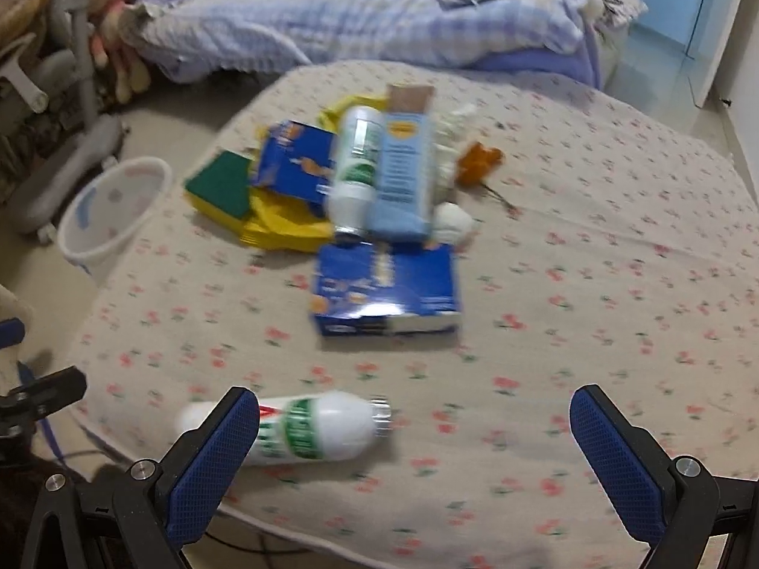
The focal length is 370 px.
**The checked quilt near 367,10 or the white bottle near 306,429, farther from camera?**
the checked quilt

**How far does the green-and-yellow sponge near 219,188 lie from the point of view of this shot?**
28.1cm

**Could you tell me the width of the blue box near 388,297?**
6.0cm

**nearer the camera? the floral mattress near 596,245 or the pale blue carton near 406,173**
the pale blue carton

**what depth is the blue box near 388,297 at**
22.8cm

